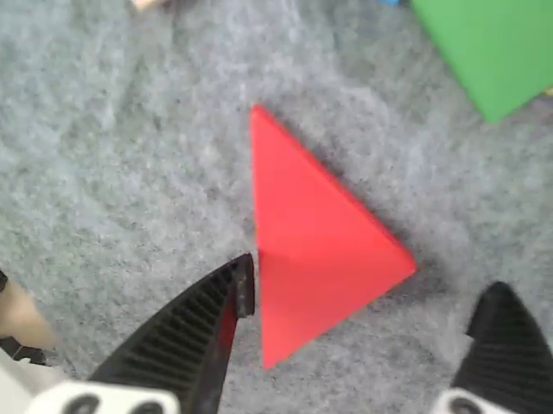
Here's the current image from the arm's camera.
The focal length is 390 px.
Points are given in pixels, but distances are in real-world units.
Tell me the distance between the spot at pixel (271, 268) and the spot at pixel (375, 207). Answer: 3.9 centimetres.
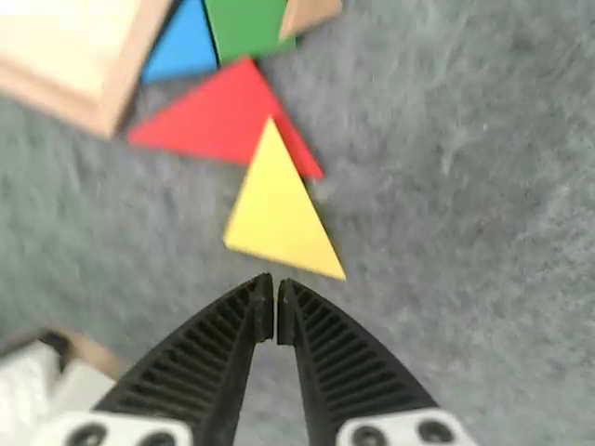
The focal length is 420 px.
Tell me the distance between the spot at pixel (239, 105) and the spot at pixel (419, 114). Answer: 9.3 centimetres.
